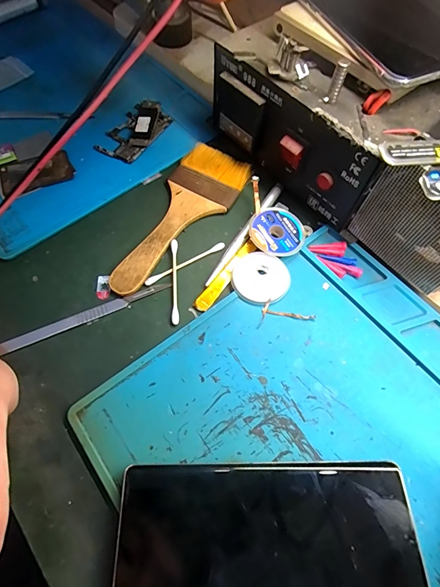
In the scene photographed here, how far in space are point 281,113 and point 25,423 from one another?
0.276m

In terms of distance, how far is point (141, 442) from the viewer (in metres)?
0.212

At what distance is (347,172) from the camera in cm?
23.6

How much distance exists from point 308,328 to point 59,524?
19.5 centimetres

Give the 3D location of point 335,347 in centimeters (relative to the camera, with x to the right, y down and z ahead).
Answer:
(8.2, 3.9, 24.3)

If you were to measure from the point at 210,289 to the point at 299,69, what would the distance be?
16.8 cm

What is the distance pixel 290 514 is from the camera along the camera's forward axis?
0.190 meters

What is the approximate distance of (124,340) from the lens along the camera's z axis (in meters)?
0.245

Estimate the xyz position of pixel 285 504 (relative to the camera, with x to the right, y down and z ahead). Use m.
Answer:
(0.036, 0.118, 0.192)

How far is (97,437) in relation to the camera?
0.698 ft

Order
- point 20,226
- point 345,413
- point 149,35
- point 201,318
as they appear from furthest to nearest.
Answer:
point 20,226, point 201,318, point 345,413, point 149,35

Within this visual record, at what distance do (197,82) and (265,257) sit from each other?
0.219 metres

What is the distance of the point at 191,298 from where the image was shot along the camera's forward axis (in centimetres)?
26.0

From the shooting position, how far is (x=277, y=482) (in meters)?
0.197

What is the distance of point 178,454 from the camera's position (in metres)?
0.210

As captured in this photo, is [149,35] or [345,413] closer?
[149,35]

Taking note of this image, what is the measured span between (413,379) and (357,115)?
0.181 meters

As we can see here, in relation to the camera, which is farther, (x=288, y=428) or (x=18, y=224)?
(x=18, y=224)

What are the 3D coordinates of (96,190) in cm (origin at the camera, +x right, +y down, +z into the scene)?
(-10.9, -9.1, 29.7)

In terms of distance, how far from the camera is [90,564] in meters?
0.186

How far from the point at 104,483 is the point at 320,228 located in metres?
0.240

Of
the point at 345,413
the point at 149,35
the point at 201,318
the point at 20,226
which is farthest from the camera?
the point at 20,226
